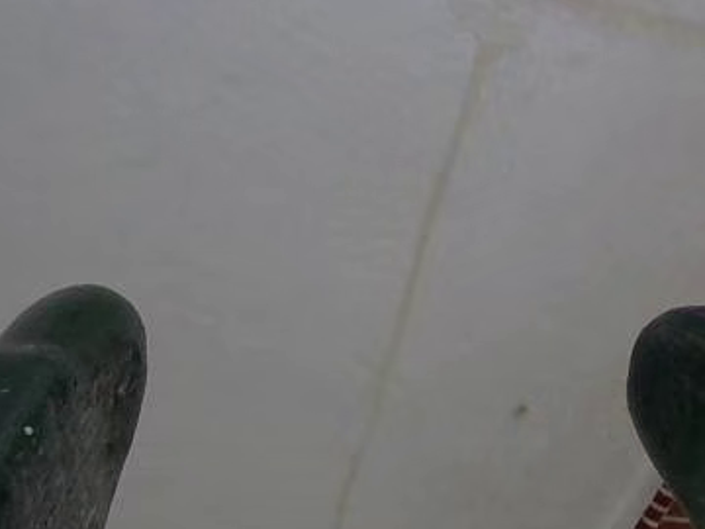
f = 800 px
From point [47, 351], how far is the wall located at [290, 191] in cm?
About 50.0 centimetres.
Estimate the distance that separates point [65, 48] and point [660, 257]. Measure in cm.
About 46.7 centimetres.
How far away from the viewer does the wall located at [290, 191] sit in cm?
About 57.3 centimetres.
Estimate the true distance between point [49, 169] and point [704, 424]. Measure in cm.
About 52.9 centimetres.
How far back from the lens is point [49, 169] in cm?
About 54.6 centimetres.
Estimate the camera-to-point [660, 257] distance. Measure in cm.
About 63.2 centimetres.
